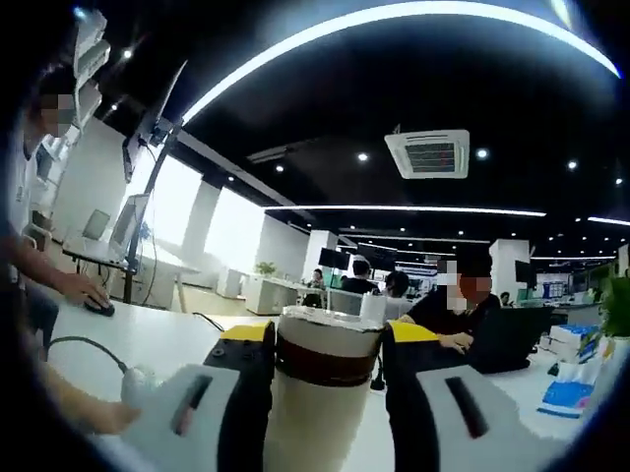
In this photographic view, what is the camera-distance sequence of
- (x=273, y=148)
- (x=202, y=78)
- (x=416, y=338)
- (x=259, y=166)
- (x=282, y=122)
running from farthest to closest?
(x=259, y=166), (x=273, y=148), (x=282, y=122), (x=202, y=78), (x=416, y=338)

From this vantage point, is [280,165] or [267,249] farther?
[267,249]

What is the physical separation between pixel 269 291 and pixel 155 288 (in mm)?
2213

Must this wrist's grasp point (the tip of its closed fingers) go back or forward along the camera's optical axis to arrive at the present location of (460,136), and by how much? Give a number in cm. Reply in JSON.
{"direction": "forward", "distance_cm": 155.5}

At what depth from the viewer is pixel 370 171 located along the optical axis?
344.9 centimetres

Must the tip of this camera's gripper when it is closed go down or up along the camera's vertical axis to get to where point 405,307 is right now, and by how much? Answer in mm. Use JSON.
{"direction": "down", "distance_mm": 606}

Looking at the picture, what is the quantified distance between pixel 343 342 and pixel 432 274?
638.0cm

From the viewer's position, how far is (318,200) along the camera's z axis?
5154 millimetres

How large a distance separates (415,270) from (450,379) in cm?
642.7

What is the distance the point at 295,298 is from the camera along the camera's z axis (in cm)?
419.1

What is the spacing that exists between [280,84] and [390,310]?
107.21 inches

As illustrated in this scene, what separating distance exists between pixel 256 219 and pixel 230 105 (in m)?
3.494

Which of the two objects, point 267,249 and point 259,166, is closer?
point 259,166

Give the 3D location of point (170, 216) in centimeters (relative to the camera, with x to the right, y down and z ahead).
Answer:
(-318.7, -24.5, 336.6)

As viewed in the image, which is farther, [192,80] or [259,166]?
[259,166]

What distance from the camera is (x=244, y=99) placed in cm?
230.7

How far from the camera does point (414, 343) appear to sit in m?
0.077

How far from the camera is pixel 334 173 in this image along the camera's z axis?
3.796 meters

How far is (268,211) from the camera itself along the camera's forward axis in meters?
5.827

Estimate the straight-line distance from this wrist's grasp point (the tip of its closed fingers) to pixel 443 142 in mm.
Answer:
2381

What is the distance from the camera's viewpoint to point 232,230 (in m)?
4.831

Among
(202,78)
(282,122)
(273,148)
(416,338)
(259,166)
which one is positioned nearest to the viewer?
(416,338)

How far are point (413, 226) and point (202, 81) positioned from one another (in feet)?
18.097

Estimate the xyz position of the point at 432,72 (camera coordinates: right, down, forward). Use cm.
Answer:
(101.8, -151.0, 137.5)

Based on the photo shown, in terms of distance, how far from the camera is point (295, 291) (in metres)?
4.196

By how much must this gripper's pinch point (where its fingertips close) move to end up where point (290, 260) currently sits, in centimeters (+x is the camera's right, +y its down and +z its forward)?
(-112.6, 91.7, 622.1)

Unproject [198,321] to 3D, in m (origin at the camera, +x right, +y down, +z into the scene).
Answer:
(-0.410, 0.295, 0.522)
